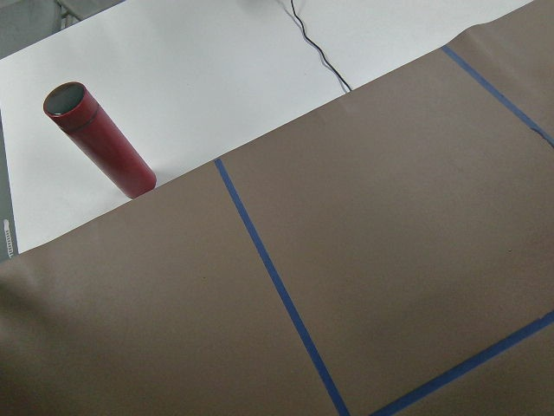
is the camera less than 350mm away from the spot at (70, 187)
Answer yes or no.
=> No.
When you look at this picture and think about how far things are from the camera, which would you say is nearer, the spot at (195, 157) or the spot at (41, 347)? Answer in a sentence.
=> From the camera's viewpoint, the closer of the spot at (195, 157) and the spot at (41, 347) is the spot at (41, 347).
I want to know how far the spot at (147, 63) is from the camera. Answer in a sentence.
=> Looking through the camera, the spot at (147, 63) is about 904mm away.
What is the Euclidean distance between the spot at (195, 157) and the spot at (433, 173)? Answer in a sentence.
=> The spot at (195, 157) and the spot at (433, 173) sit about 424mm from each other.
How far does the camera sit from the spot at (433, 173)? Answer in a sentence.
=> From the lens, the spot at (433, 173) is about 535mm away.
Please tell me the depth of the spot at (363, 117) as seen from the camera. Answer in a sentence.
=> Along the camera's viewing axis, the spot at (363, 117) is 599mm out.
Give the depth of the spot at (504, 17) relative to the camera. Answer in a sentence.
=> The camera depth at the spot at (504, 17) is 645mm.
